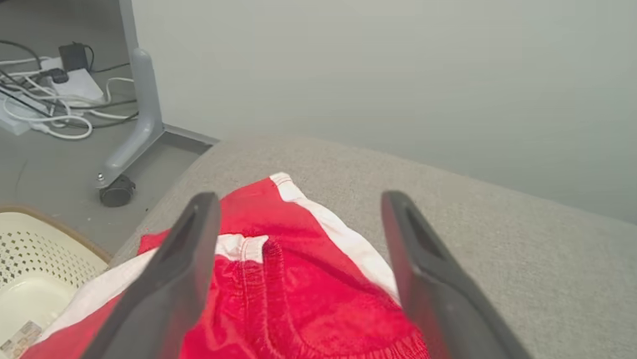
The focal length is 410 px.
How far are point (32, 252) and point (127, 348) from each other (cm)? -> 69.6 cm.
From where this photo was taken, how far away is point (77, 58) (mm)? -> 1082 mm.
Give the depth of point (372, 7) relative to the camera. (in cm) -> 57.0 cm.
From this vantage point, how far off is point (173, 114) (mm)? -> 824 mm.
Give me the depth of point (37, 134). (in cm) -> 91.9 cm.
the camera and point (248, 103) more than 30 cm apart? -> Yes.
